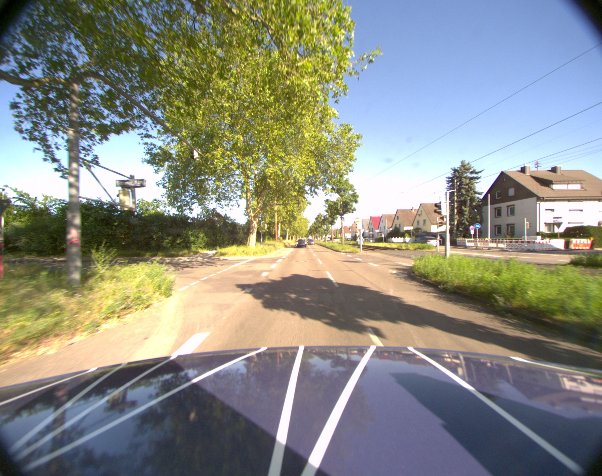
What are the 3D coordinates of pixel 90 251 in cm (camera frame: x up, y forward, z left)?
(-83, 1548, 1548)

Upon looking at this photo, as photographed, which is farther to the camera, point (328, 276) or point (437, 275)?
point (328, 276)

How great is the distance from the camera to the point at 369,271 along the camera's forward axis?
1039 centimetres

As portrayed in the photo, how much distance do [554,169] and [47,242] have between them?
2295 inches

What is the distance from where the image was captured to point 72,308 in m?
3.65

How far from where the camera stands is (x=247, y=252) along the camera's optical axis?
1758 cm

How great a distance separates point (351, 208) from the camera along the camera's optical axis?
27.2m

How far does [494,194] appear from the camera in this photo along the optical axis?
33.8 meters

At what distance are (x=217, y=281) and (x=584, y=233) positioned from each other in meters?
35.8

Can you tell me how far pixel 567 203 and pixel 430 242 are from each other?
64.3 feet

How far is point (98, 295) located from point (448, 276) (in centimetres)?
890

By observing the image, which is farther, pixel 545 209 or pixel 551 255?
pixel 545 209

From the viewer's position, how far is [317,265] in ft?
43.7

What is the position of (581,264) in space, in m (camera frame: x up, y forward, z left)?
(-1.12, 9.71, -12.85)

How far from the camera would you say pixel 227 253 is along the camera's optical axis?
17063 millimetres

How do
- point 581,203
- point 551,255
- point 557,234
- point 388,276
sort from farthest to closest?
point 581,203 > point 557,234 > point 551,255 > point 388,276

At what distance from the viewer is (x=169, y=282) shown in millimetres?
5833

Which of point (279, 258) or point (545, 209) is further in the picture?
point (545, 209)

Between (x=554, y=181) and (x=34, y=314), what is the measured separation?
46.3 m

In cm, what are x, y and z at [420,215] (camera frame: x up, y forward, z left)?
(642, 5463, -3067)

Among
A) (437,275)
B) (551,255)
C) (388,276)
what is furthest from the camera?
(551,255)

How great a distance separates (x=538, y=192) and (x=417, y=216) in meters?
29.0

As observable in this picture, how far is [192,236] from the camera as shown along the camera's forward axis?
1930cm
